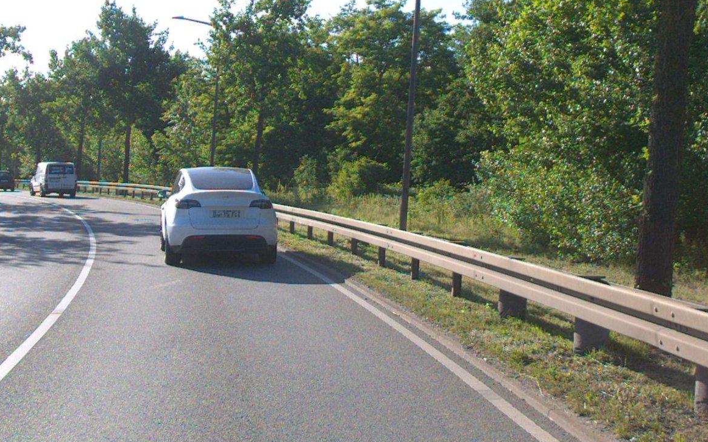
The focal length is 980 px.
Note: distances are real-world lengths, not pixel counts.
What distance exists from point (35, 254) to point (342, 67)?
4149 cm

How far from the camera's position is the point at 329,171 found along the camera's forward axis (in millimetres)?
55912

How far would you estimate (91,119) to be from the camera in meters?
63.7

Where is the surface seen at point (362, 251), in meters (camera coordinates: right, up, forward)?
(0.15, -0.54, 18.48)

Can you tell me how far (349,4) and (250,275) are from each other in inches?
1912

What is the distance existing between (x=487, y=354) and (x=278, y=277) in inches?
264

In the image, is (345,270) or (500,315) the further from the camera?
(345,270)

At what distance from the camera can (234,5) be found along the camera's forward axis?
31.2m

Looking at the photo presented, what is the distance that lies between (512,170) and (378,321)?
17146 millimetres

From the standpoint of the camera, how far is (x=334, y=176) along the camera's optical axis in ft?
159

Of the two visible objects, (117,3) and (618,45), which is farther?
(117,3)

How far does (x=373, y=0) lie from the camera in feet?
192

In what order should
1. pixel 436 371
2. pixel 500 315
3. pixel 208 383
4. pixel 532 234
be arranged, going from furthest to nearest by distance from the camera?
1. pixel 532 234
2. pixel 500 315
3. pixel 436 371
4. pixel 208 383

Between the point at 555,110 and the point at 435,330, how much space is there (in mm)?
9495

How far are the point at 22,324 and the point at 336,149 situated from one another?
56.1 meters

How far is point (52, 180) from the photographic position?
52346 mm

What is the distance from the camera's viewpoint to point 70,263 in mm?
16640

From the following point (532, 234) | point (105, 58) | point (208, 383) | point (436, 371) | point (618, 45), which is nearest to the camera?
point (208, 383)

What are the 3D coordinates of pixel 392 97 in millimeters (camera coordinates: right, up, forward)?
(2157, 6580, 54851)

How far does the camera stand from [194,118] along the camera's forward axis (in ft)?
221

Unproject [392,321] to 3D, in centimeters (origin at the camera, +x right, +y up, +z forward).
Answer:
(39, -99, 1029)

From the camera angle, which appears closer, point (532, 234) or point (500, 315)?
point (500, 315)

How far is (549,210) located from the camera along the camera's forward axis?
2059 centimetres
